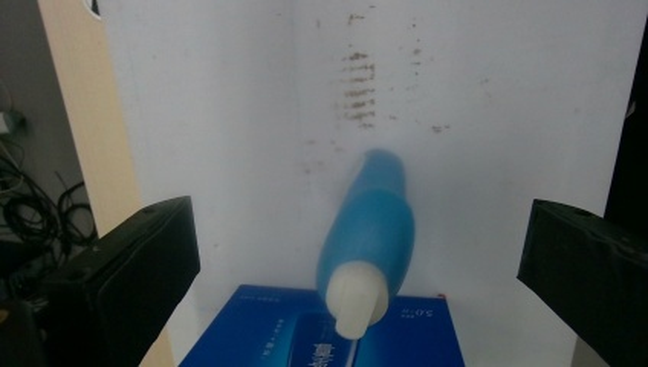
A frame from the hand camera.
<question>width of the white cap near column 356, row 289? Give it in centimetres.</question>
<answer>around 3.2cm</answer>
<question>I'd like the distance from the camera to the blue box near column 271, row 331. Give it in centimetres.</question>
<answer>around 32.9cm</answer>
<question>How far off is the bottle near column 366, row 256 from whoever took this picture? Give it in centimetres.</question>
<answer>around 18.2cm</answer>
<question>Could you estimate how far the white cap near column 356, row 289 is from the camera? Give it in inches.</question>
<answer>around 6.6in</answer>
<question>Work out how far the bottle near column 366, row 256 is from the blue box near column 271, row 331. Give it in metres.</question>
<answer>around 0.196m</answer>
